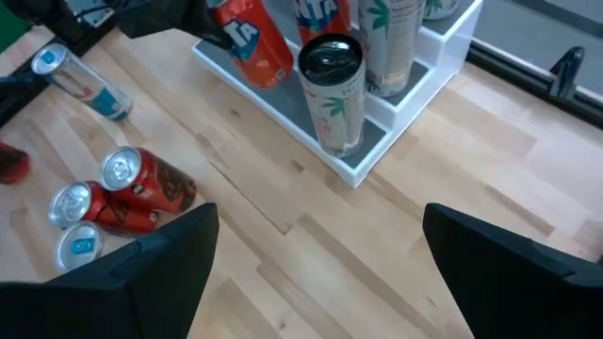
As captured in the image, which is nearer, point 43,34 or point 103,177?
point 103,177

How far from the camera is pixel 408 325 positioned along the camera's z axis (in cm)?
34.4

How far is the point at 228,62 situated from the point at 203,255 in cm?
44.1

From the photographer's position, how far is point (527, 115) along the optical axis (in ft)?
1.306

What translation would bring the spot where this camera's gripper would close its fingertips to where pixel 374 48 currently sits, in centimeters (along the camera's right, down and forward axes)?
(5.9, -13.0, 17.8)

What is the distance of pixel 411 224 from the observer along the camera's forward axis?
15.01 inches

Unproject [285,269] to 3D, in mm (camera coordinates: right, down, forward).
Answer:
(-18, 130, 393)

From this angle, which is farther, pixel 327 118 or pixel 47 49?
pixel 47 49

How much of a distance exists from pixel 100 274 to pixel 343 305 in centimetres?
34.8

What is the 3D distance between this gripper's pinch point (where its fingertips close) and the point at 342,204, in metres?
0.303

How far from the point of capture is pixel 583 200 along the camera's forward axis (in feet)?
1.155

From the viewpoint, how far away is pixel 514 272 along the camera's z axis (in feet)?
0.225

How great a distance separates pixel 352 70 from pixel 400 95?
0.135 metres

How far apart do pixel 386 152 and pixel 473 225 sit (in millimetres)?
344

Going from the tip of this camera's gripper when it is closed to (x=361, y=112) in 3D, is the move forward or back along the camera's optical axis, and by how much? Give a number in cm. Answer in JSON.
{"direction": "forward", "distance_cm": 20.0}

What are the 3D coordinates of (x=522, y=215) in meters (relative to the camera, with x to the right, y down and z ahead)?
(0.262, 0.056, 0.360)

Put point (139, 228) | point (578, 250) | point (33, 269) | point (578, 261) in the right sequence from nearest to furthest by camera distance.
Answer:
point (578, 261) < point (578, 250) < point (139, 228) < point (33, 269)

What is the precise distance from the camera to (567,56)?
0.384 metres

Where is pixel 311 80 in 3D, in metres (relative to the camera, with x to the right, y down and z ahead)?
(0.009, -0.072, 0.253)

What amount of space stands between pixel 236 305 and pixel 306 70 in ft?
0.990

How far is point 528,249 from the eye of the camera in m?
0.071

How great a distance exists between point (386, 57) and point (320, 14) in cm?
8.6

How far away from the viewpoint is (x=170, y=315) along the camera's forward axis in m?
0.074

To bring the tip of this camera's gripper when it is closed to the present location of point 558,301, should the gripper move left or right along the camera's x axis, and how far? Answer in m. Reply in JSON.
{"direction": "right", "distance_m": 0.039}

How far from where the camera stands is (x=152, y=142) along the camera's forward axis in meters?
0.504

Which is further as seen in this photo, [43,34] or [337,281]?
[43,34]

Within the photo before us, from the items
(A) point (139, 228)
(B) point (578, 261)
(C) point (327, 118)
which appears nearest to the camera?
(B) point (578, 261)
